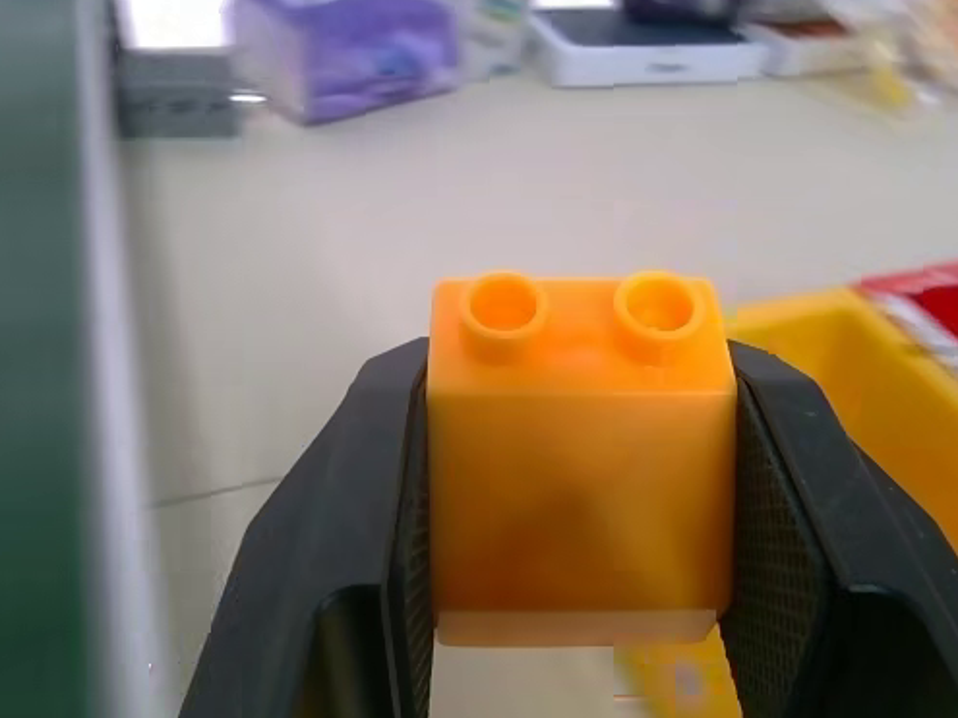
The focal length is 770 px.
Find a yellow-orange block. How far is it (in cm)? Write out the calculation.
Position in the image: (581, 393)
Opposite edges: (580, 279), (580, 643)
Apparent size = 643 - 279 = 364 px
Physical size ≈ 4.0 cm
Distance = focal length × physical size / apparent size = 770 × 4.0 / 364 = 8.5 cm
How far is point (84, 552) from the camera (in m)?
0.150
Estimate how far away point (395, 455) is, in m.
0.070
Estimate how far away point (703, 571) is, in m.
0.079
